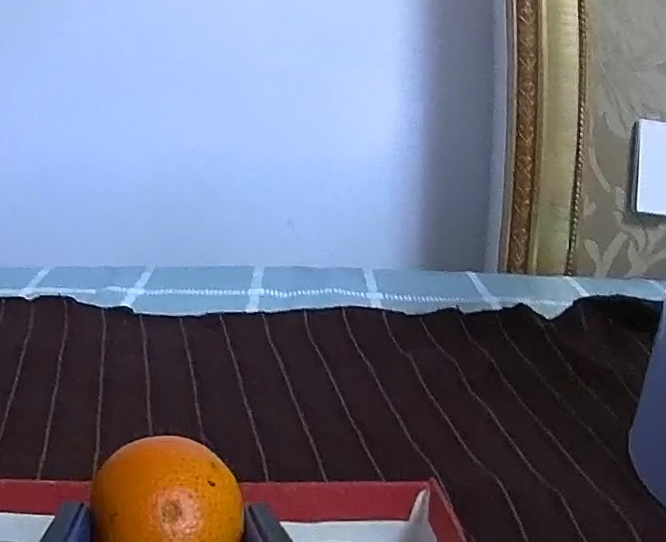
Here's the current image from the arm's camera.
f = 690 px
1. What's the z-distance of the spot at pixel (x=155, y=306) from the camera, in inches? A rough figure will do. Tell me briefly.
The z-distance from the camera to the spot at pixel (x=155, y=306) is 19 in.
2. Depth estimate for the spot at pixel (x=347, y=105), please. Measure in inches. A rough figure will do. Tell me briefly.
The spot at pixel (x=347, y=105) sits 30 in from the camera.
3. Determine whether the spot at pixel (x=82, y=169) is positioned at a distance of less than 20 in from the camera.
No.
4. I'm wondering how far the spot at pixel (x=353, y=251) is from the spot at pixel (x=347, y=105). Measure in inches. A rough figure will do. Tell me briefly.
Between the spot at pixel (x=347, y=105) and the spot at pixel (x=353, y=251), the distance is 7 in.
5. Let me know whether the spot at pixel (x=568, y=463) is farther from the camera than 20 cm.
Yes.
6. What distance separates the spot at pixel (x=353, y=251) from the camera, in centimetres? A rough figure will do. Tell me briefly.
Along the camera's viewing axis, the spot at pixel (x=353, y=251) is 81 cm out.
